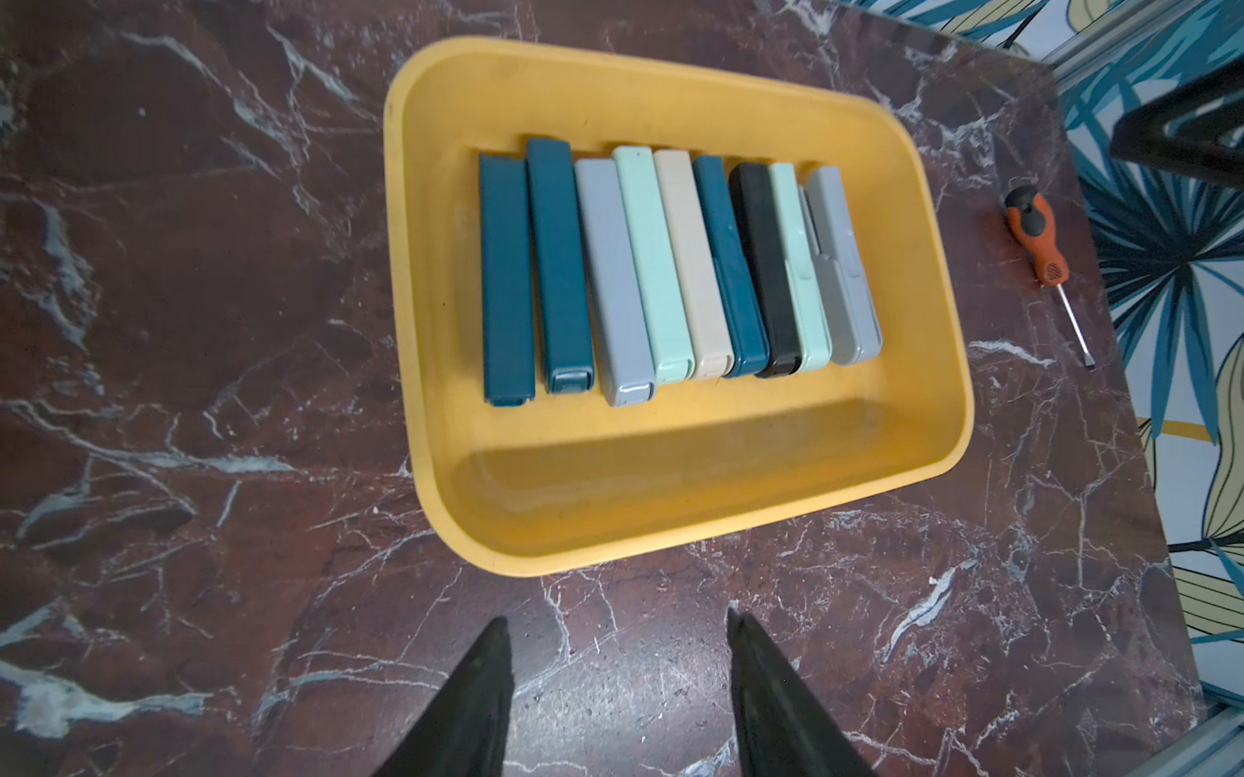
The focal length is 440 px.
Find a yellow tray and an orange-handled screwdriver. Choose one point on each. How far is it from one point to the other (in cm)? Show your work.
Yellow tray: pixel (554, 484), depth: about 26.4 cm
Orange-handled screwdriver: pixel (1030, 214), depth: about 43.8 cm
Offset across the image: about 50.4 cm
Depth offset = 43.8 - 26.4 = 17.4 cm
Distance = sqrt(offset across the image^2 + depth offset^2) = sqrt(50.4^2 + 17.4^2) = 53.3 cm
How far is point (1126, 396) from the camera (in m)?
0.488
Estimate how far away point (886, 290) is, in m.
0.345
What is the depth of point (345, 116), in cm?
26.1
